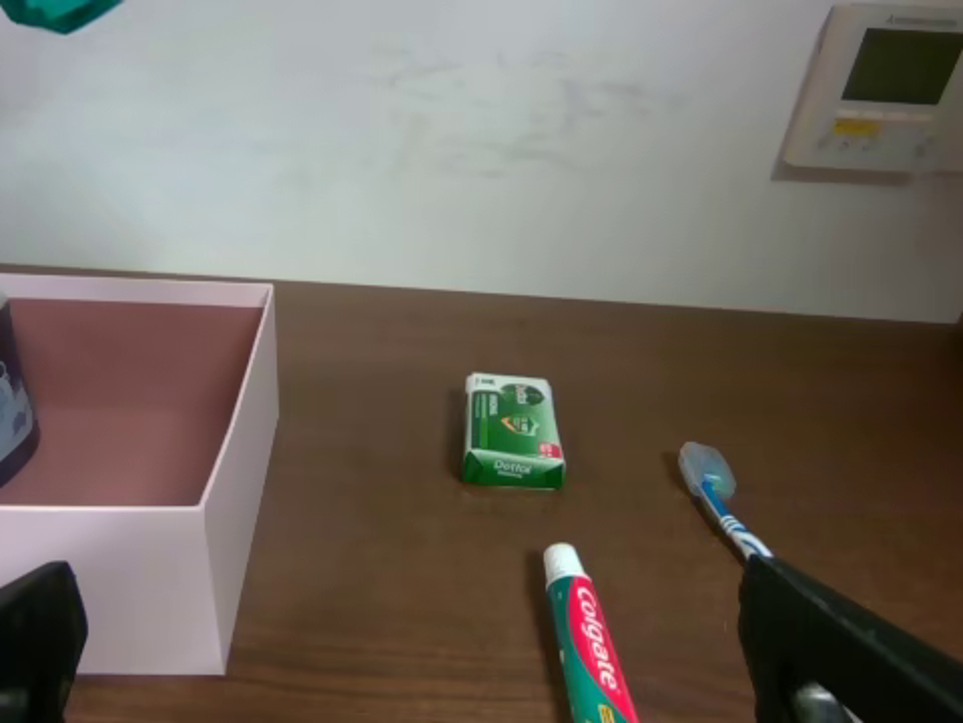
How far must you still advance to be level with the toothpaste located at <586, 643>, in centimeters? Number only. 12.2
Does the toothpaste located at <586, 643> lie on the left-hand or right-hand side of the gripper? right
Before grasping, in my camera's picture, do I need to go up or down to point straight at the toothpaste located at <586, 643>? down
